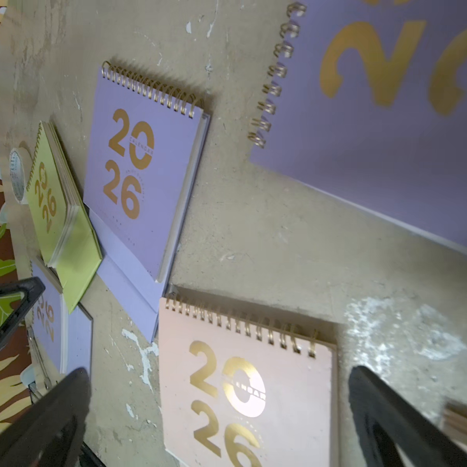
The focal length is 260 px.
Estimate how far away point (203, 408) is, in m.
0.21
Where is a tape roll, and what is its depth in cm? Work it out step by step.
Pixel: (18, 154)
Edge pixels: (17, 200), (20, 147)
Size in the image = √((20 − 17)² + (200 − 147)²) = 53 px
Actual size ≈ 9.7 cm
Distance = focal length × actual size / size in the image = 260 × 9.7 / 53 = 47.6 cm
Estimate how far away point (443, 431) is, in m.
0.12
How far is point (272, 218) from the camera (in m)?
0.17
